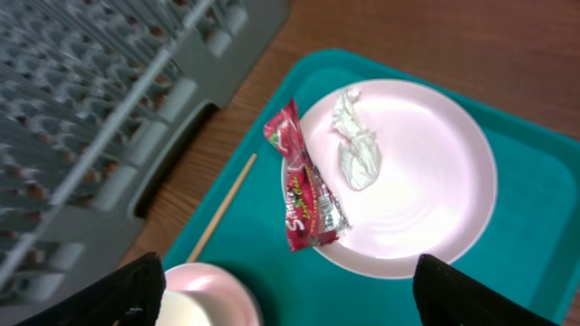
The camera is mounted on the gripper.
> What is the depth value of the wooden chopstick at (224, 205), in mm? Tell me briefly.
311 millimetres from the camera.
> What is the depth value of the plate at (200, 279), in mm? Tell me briefly.
255 millimetres from the camera.
> Up or down from the gripper's aim in the wrist cam: how far to the plate at (200, 279), in mm? Tell me briefly.
Looks like 128 millimetres down.
> Tell me the sideways offset of the wooden chopstick at (224, 205) relative to the end effector. [mm] Tell me briefly.
68 millimetres to the left or so.
> Side of the plate at (200, 279) with respect to the end effector: left or right? Tell me briefly.
From what I can see, left.
